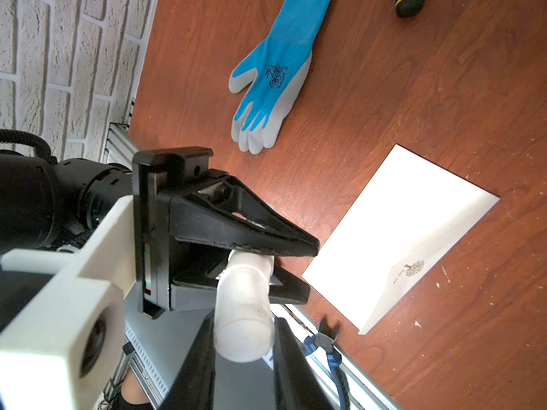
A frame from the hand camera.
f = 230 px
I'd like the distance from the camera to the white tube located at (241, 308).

86 millimeters

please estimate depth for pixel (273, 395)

431 millimeters

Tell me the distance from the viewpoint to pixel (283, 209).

384 millimeters

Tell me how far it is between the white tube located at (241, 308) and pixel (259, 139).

314 millimeters

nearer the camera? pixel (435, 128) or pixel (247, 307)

Pixel (247, 307)

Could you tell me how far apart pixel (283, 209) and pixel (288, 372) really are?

318 millimeters

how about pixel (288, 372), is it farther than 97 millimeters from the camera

No

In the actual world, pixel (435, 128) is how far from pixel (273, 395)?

470 millimeters

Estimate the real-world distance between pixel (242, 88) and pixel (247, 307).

369 millimeters

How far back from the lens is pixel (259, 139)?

369 millimeters

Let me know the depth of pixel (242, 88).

380 millimeters

